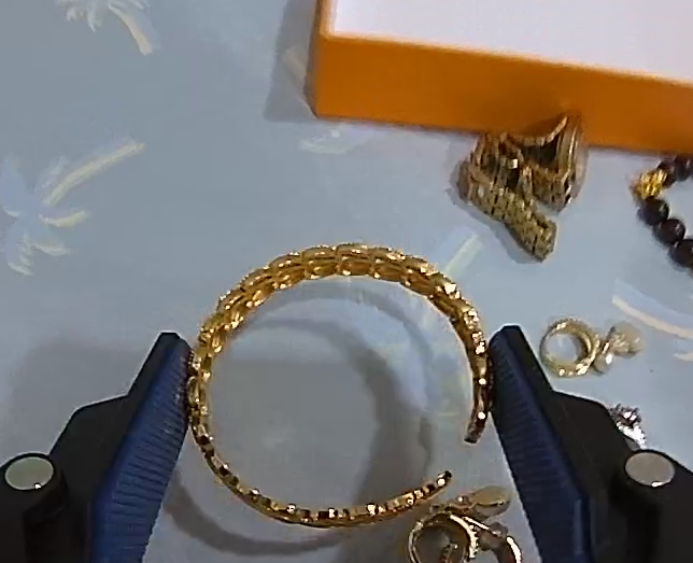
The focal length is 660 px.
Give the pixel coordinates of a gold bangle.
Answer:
(336, 264)

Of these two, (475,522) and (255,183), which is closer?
(475,522)

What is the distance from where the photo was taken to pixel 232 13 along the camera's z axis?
221 millimetres

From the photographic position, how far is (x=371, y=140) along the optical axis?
0.635 ft

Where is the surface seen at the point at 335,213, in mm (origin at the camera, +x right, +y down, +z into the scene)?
(-3, -18, 178)

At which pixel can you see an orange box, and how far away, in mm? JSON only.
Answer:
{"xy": [592, 107], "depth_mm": 185}

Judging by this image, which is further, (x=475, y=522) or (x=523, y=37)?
(x=523, y=37)

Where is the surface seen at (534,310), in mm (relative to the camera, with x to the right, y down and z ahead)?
(48, 8, 167)

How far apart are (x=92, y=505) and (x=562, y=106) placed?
0.544ft

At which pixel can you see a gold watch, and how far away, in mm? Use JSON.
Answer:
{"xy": [522, 169], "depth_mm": 179}

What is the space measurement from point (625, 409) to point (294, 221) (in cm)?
9.8

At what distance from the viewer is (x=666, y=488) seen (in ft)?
0.24

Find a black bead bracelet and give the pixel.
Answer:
(669, 224)

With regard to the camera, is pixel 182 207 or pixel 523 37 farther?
pixel 523 37

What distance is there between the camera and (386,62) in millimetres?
178

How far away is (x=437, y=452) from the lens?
146mm

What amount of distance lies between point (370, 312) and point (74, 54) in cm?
13.7

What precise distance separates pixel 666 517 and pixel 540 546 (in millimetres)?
23

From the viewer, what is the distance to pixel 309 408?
0.489 ft

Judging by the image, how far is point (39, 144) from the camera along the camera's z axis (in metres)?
0.18

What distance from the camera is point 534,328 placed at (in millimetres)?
164
